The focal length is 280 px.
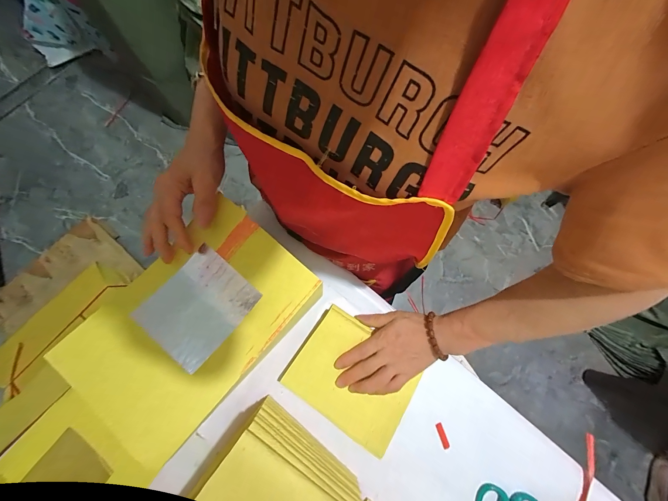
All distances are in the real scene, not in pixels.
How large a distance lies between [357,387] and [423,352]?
9.8 centimetres

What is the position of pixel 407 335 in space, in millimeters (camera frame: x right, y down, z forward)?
(96, 110, 368)

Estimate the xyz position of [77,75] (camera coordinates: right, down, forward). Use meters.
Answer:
(-1.410, -0.963, 1.559)

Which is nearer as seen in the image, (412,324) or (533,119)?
(533,119)

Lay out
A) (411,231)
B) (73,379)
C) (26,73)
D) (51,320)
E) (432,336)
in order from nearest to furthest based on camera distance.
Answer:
(411,231), (73,379), (432,336), (51,320), (26,73)

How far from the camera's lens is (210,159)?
302 mm

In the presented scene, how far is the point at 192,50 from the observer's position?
1089 millimetres

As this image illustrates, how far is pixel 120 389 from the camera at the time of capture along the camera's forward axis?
0.897 ft

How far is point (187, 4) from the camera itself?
34.46 inches

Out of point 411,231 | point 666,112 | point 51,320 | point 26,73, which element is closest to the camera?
point 666,112

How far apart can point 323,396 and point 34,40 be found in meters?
2.448

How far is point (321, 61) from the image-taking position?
0.507 feet

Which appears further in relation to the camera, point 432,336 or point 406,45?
point 432,336

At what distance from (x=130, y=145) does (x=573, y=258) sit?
1.851 m

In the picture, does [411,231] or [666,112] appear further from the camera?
[411,231]

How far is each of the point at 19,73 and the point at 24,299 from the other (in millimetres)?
1332

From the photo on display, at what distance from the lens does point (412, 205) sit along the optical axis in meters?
0.183

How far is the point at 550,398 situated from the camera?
48.56 inches

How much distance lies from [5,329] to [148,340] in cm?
147.0

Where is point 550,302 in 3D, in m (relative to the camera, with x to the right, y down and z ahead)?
(0.217, 0.052, 0.284)

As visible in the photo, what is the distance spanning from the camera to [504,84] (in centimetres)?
12.6

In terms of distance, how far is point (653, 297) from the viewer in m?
0.235

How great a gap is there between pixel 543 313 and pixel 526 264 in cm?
131.9
